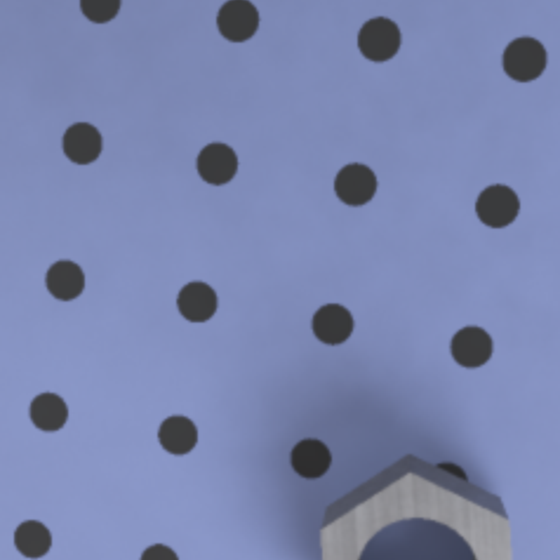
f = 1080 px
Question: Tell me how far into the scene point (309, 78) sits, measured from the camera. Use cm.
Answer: About 15.8 cm.

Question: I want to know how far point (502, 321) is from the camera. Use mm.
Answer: It's 156 mm away.

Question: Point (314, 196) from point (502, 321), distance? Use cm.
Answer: Just about 3.3 cm.

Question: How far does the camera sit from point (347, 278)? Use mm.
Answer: I'd say 158 mm.

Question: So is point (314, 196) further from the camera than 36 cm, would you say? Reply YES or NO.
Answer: NO

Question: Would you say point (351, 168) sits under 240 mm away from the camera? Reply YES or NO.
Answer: YES

